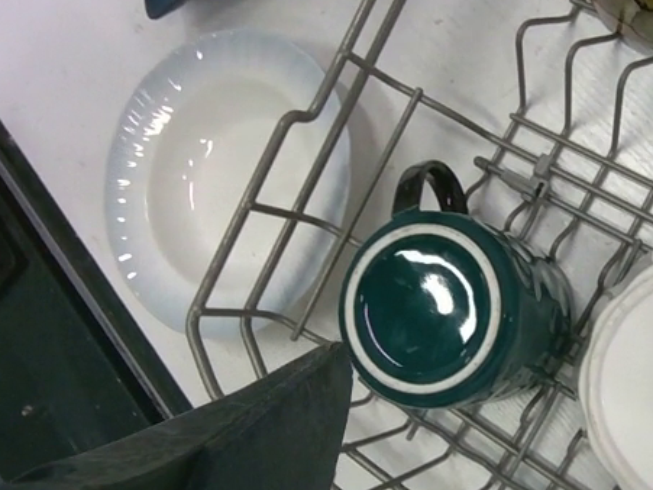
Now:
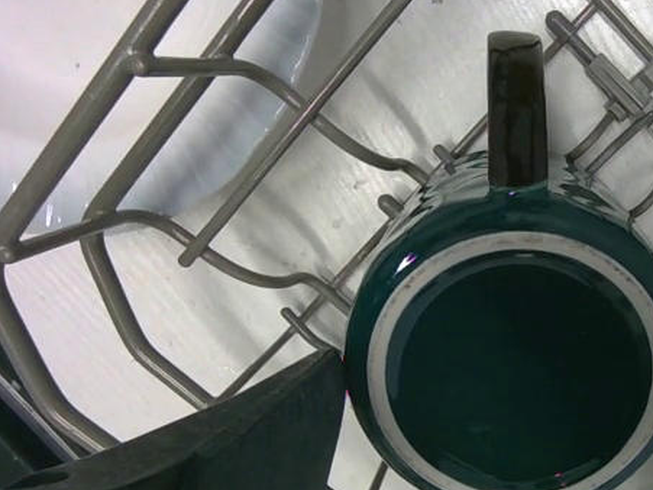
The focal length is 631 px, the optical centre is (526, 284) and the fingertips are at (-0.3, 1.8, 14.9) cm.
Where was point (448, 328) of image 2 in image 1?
[379, 279]
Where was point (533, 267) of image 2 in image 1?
[424, 241]
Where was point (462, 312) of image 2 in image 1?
[391, 271]
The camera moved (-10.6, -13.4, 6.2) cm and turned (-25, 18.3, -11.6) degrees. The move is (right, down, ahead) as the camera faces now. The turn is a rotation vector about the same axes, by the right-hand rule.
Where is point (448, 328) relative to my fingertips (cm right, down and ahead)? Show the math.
In image 1: (379, 279)
Lens distortion: small
With the camera's turn undone = (379, 279) rotated by (25, -18.3, 11.6) degrees = (140, -107)
Parallax in y = -107 - 328 = -435 px
Pixels from centre = -107 - 284 = -391 px
Depth = (focal length · move down - pixels from centre · move ahead) / parallax = (631 · (-13.4) - (-391) · 6.2) / (-435) = (-8455.4 - (-2424.2)) / (-435) = -6031.2 / (-435) = 13.9 cm
Right of the camera = (x - centre x) · depth / focal length = (448 - 526) · 13.9 / 631 = -1.7 cm
Down from the camera = (y - centre y) · depth / focal length = (328 - 284) · 13.9 / 631 = 1.0 cm
Offset = (right, down, depth) - fingertips = (-1.7, 1.0, 13.9) - (-0.3, 1.8, 14.9) = (-1.4, -0.8, -1.0) cm
Between the fingers? maybe
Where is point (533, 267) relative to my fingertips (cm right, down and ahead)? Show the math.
In image 1: (424, 241)
Lens distortion: small
With the camera's turn undone = (424, 241) rotated by (25, -18.3, 11.6) degrees = (208, -142)
Parallax in y = -142 - 267 = -409 px
Pixels from centre = -142 - 284 = -426 px
Depth = (focal length · move down - pixels from centre · move ahead) / parallax = (631 · (-13.4) - (-426) · 6.2) / (-409) = (-8455.4 - (-2641.2)) / (-409) = -5814.2 / (-409) = 14.2 cm
Right of the camera = (x - centre x) · depth / focal length = (533 - 526) · 14.2 / 631 = 0.2 cm
Down from the camera = (y - centre y) · depth / focal length = (267 - 284) · 14.2 / 631 = -0.4 cm
Offset = (right, down, depth) - fingertips = (0.2, -0.4, 14.2) - (-0.3, 1.8, 14.9) = (0.5, -2.2, -0.7) cm
Between the fingers? no
